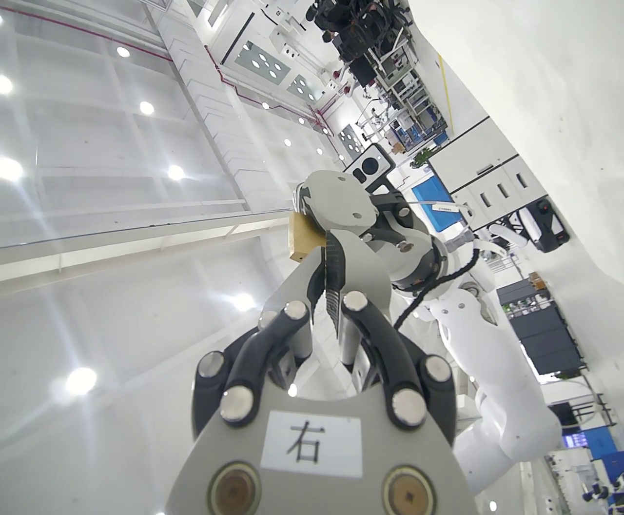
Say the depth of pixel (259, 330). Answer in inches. 3.3 in
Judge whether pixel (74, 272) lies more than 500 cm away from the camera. no
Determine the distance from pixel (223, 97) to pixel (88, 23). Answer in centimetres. 211.1 cm
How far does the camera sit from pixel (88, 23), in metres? 2.888 m
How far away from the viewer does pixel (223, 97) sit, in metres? 4.057 m
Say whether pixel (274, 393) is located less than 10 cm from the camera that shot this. yes
